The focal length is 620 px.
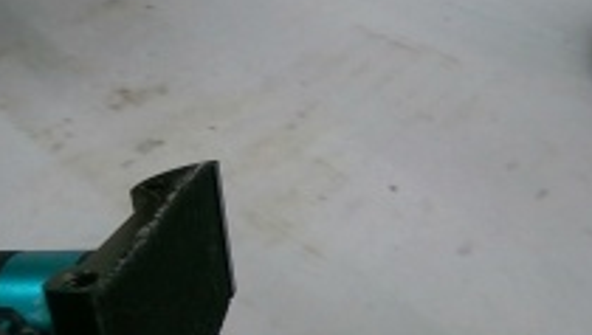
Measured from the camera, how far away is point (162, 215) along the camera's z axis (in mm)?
89

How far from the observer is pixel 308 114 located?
219 mm

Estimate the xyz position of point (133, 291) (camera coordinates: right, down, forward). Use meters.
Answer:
(-0.019, 0.015, 0.078)

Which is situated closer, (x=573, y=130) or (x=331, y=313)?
(x=331, y=313)

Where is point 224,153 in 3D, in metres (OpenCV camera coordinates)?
(-0.022, -0.004, 0.208)

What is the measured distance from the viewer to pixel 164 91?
238 mm

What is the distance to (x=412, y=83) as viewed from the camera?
0.224m

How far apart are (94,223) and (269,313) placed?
0.212 feet

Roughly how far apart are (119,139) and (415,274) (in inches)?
4.50

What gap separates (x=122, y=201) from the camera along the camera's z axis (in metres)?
0.197

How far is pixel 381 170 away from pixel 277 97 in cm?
5.5

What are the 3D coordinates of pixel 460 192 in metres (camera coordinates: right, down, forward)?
(0.050, 0.007, 0.180)

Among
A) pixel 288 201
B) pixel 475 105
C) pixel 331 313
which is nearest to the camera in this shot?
pixel 331 313

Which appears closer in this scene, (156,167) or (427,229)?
(427,229)

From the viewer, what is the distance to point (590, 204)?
0.557 ft

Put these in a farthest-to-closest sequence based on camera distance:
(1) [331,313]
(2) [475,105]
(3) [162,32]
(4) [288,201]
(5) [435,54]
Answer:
1. (3) [162,32]
2. (5) [435,54]
3. (2) [475,105]
4. (4) [288,201]
5. (1) [331,313]

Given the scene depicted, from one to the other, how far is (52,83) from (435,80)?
143mm

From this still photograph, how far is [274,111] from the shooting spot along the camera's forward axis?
22.2cm

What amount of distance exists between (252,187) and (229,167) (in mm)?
13

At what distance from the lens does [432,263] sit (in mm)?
162

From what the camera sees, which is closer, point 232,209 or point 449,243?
point 449,243

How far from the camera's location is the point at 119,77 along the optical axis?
24.9 cm

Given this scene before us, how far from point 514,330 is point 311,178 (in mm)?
79
